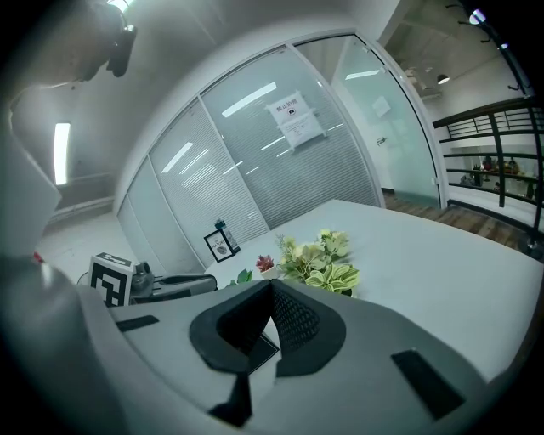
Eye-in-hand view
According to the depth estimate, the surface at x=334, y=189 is 106 cm from the camera.
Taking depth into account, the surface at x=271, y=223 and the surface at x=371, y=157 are 111 cm apart.
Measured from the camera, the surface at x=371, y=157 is 91 cm away.
